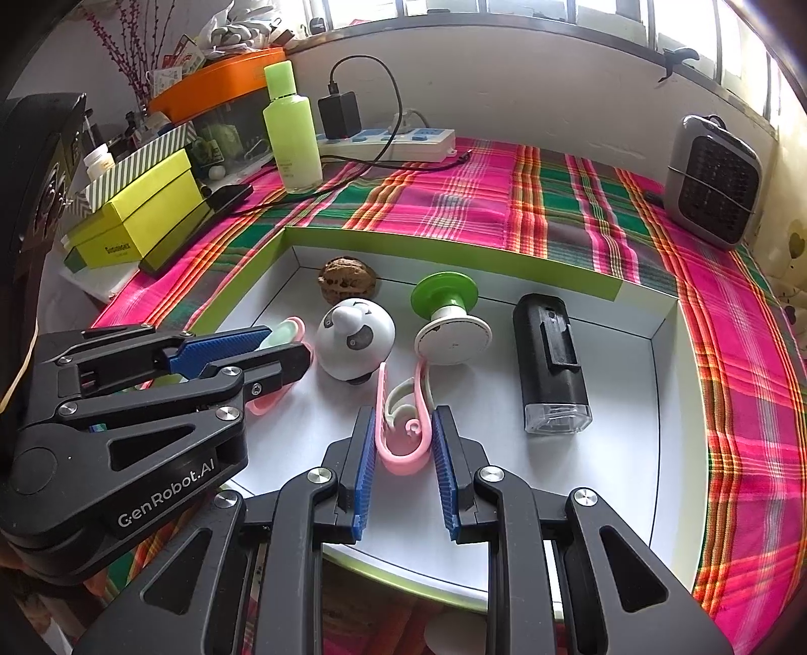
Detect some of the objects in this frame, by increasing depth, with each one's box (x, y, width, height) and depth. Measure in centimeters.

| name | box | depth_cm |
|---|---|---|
| green and white knob | [411, 272, 81, 93] | 12.7 |
| white panda figurine | [314, 298, 81, 86] | 13.8 |
| green bottle | [263, 61, 60, 132] | 23.8 |
| white power strip | [317, 128, 139, 35] | 30.4 |
| black power adapter | [318, 83, 44, 56] | 32.7 |

